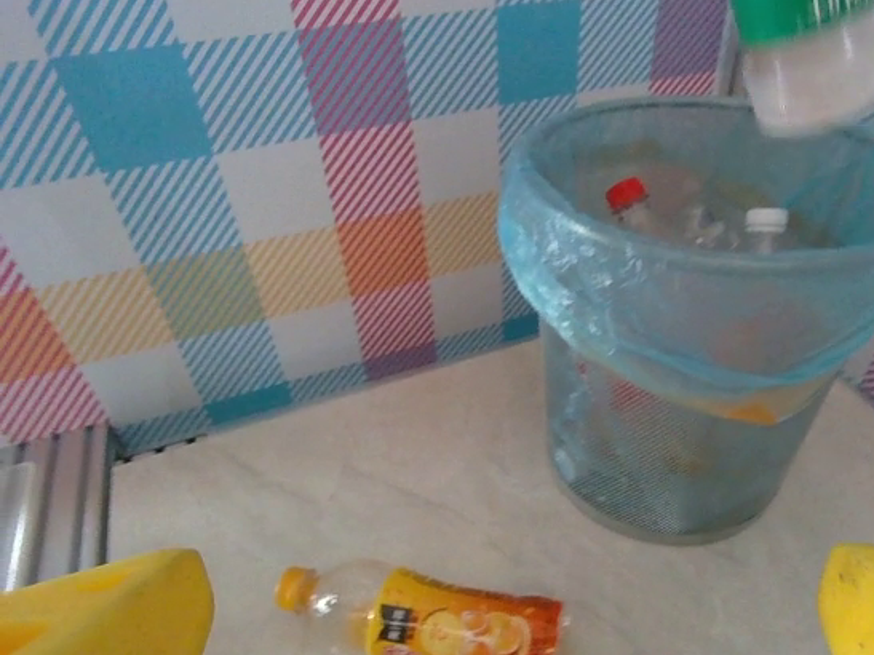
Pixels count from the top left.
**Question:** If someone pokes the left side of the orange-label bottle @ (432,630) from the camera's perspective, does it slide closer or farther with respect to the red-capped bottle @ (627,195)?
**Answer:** closer

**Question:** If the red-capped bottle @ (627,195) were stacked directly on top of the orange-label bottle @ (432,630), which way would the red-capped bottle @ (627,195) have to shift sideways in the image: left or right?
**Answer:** left

